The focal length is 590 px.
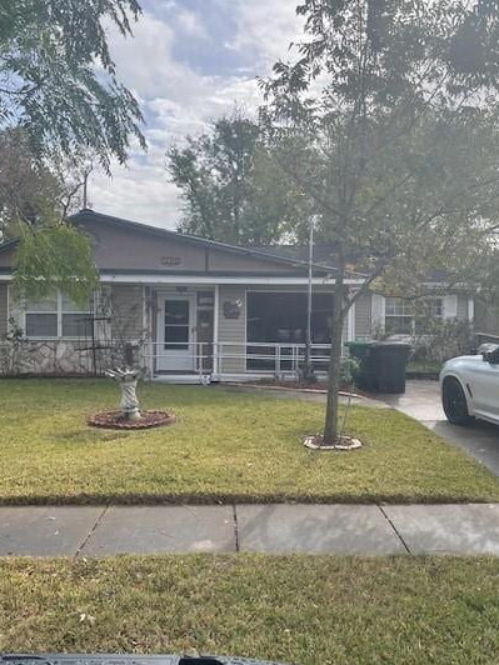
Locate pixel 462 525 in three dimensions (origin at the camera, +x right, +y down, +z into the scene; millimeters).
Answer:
(1789, 1626, 5027)

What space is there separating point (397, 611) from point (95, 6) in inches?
173

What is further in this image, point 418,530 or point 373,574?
point 418,530

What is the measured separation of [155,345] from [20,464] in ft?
31.8

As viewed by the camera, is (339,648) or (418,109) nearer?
(339,648)

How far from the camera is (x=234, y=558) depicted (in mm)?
4241

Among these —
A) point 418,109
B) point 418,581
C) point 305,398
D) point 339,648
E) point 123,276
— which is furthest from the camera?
point 123,276

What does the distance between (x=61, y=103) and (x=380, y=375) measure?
35.0 feet

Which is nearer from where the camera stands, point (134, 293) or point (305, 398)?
point (305, 398)

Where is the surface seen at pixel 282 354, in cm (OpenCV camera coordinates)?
(94, 63, 1704)

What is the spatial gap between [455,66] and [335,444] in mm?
4783

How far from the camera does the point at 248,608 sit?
3.53 meters

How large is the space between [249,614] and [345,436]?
4897 millimetres

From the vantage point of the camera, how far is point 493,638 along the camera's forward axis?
3277 mm

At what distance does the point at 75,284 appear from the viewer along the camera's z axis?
4676 millimetres

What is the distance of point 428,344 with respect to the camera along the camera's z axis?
18853 millimetres

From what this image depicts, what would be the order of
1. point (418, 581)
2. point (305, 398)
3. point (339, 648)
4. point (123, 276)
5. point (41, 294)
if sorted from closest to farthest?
point (339, 648) < point (418, 581) < point (41, 294) < point (305, 398) < point (123, 276)

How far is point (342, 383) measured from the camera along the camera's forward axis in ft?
46.2

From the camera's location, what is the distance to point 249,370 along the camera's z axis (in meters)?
16.2

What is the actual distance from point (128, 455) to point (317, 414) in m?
4.05

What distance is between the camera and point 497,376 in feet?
26.5

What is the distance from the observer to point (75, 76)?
3.96m

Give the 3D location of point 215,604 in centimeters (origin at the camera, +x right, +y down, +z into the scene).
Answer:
(-21, 164, 358)
